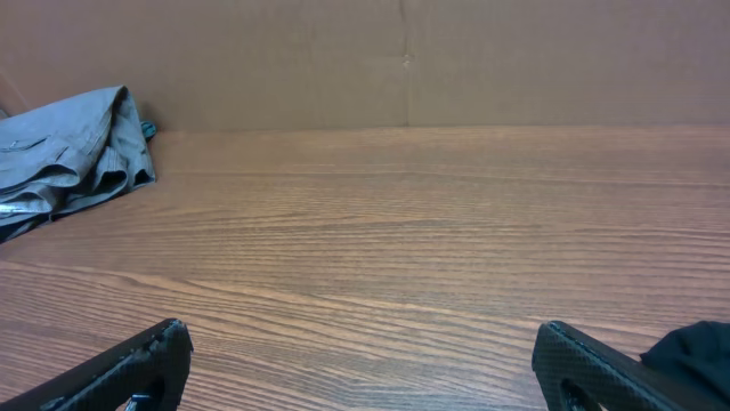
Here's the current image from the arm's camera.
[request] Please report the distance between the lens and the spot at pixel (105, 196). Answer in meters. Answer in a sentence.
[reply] Relative to the camera, the spot at pixel (105, 196) sits at a depth of 0.525 m.
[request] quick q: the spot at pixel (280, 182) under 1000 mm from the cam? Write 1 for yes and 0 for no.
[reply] 1
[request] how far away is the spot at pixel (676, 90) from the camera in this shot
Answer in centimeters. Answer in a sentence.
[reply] Relative to the camera, the spot at pixel (676, 90) sits at a depth of 49.7 cm.
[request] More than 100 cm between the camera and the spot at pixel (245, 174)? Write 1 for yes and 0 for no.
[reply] 0
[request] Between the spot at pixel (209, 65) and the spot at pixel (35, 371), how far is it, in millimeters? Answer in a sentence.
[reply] The estimated distance from the spot at pixel (209, 65) to the spot at pixel (35, 371) is 507 mm.
